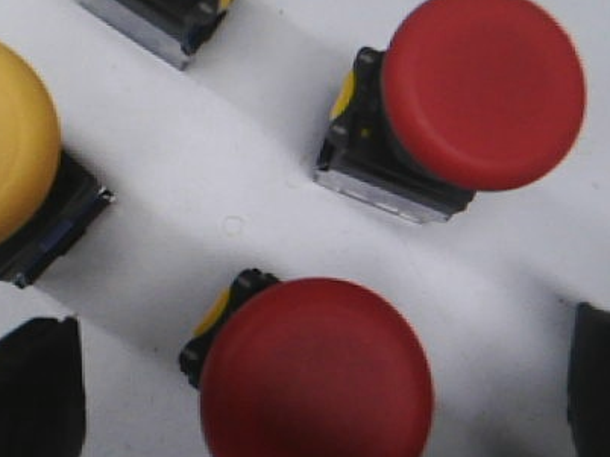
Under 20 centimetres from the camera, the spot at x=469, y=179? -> yes
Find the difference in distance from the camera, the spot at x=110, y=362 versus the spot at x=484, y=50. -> approximately 5.7 centimetres
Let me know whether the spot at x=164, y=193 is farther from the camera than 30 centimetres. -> no
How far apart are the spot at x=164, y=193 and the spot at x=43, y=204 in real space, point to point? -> approximately 4.6 centimetres
